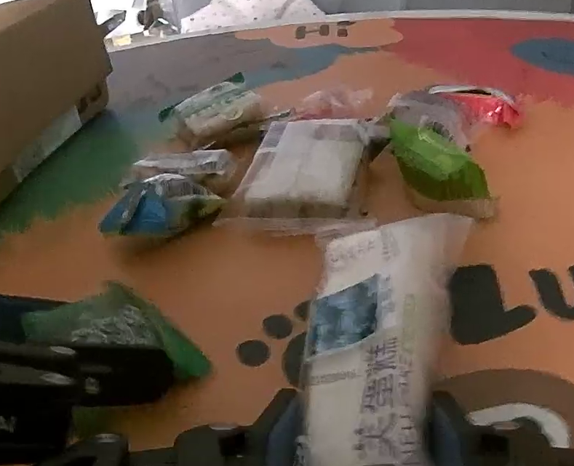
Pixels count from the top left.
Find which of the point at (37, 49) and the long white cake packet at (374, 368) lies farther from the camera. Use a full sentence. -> Between the long white cake packet at (374, 368) and the point at (37, 49), the one that lies farther from the camera is the point at (37, 49).
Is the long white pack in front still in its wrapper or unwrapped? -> Still in its wrapper
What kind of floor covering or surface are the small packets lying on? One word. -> Mat
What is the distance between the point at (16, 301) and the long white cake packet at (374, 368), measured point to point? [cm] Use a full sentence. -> As the crow flies, the point at (16, 301) to the long white cake packet at (374, 368) is 13.4 centimeters.
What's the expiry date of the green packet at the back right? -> I can't tell its expiry date from this photo.
